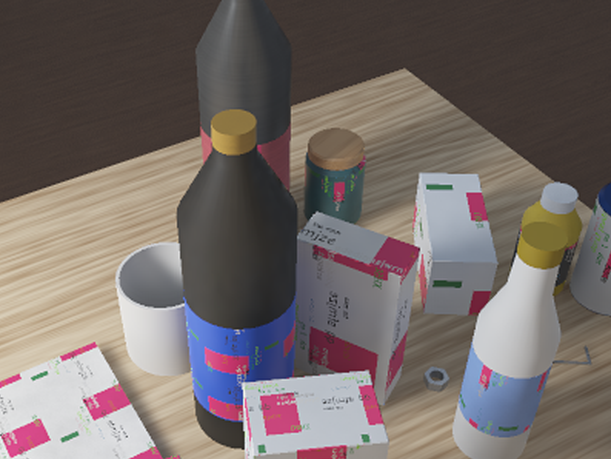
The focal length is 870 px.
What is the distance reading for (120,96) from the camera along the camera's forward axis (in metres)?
2.82

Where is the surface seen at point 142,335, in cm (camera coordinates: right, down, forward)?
(-14.7, 9.5, 77.4)

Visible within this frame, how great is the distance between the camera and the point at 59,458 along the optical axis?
0.72 meters

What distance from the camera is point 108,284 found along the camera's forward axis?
0.89 metres

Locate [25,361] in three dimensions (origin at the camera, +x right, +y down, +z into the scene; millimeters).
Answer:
(-269, 127, 813)

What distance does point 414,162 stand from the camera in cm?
105.9

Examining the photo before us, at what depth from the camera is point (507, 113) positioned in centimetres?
277.0

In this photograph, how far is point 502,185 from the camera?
3.378 feet

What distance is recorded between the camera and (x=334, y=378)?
2.001 ft

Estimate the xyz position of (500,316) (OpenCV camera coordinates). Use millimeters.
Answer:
(141, 63, 658)

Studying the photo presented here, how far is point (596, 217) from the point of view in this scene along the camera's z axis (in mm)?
833

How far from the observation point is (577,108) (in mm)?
2793
